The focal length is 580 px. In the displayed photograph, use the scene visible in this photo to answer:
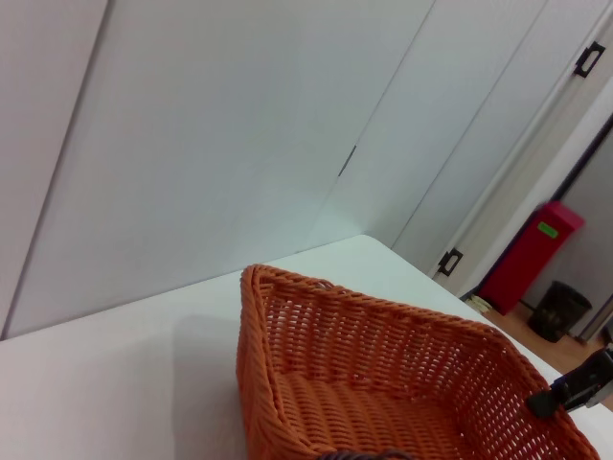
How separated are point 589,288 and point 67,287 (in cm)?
373.6

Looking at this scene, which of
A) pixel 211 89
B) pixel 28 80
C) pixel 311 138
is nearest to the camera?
pixel 28 80

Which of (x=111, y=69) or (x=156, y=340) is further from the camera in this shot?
(x=156, y=340)

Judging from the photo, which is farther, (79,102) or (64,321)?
(64,321)

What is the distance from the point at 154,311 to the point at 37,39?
0.30 m

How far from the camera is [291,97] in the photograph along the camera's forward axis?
53.1cm

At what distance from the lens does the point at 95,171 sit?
0.41m

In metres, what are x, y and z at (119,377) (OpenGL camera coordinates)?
(-0.144, -0.115, -0.468)

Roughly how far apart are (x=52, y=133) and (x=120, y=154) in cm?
6.0

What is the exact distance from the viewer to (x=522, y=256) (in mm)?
3530

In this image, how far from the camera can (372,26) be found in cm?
55.8

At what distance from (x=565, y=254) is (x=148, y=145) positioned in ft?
12.26

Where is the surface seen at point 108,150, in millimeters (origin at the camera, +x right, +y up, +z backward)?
(-131, 56, -403)

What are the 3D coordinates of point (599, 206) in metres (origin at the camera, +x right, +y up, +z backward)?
(1.813, 0.158, -3.575)

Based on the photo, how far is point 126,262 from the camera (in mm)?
500

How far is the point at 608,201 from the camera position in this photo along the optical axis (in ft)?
11.60

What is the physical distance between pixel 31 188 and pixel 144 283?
188 millimetres

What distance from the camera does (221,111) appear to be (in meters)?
0.47

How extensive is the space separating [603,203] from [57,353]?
370.5cm

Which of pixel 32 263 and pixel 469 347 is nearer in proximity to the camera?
pixel 32 263

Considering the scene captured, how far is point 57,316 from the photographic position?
47.7cm

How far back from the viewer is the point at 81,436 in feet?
1.34

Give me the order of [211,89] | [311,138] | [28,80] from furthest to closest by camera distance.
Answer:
[311,138], [211,89], [28,80]
